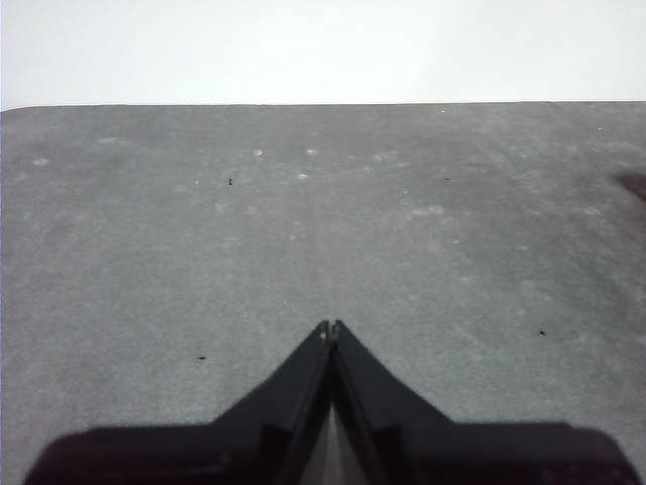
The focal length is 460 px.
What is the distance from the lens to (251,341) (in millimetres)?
288

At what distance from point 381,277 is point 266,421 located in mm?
272

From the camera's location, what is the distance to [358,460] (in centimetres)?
8.7

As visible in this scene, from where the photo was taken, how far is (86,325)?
0.29m

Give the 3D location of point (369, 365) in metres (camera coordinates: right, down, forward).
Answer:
(0.009, 0.027, 0.101)

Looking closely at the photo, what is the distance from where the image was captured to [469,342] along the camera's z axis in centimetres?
29.3

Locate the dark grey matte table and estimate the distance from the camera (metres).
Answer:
(303, 231), 0.399 metres

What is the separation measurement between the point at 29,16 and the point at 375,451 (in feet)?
2.44

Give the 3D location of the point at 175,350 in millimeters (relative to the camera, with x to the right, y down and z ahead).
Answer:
(-95, 65, 280)

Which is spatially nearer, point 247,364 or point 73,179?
point 247,364

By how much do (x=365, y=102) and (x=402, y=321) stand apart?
49.8 centimetres

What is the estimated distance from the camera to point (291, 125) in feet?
2.06

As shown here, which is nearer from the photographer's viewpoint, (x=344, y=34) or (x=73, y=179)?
(x=73, y=179)

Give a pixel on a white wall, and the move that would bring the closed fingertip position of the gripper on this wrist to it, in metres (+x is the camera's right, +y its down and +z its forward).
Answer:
[324,44], offset (-0.009, -0.315, 0.536)

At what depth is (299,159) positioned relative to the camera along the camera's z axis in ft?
1.75

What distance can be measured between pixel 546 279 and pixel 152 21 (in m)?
0.59

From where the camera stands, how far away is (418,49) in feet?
2.26

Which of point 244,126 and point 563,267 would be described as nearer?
point 563,267

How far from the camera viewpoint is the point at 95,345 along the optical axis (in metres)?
0.28
